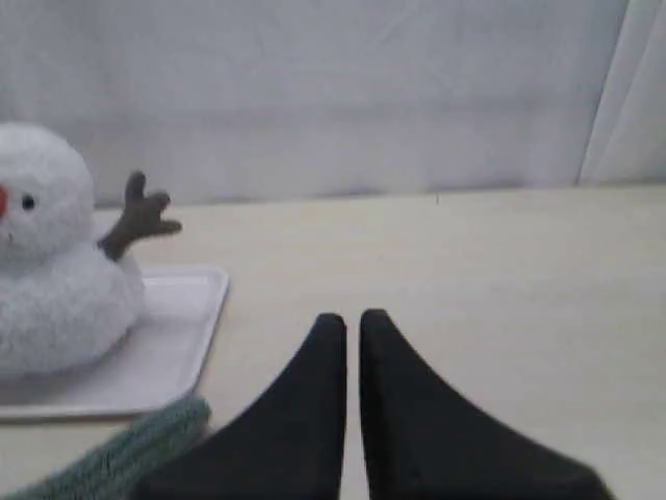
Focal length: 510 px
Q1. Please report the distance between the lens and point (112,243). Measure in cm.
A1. 40.7 cm

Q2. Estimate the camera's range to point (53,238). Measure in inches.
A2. 14.5 in

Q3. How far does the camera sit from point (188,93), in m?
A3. 0.658 m

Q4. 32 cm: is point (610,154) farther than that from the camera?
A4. yes

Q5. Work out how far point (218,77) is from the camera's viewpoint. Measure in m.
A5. 0.650 m

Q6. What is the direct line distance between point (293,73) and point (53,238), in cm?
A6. 37.7 cm

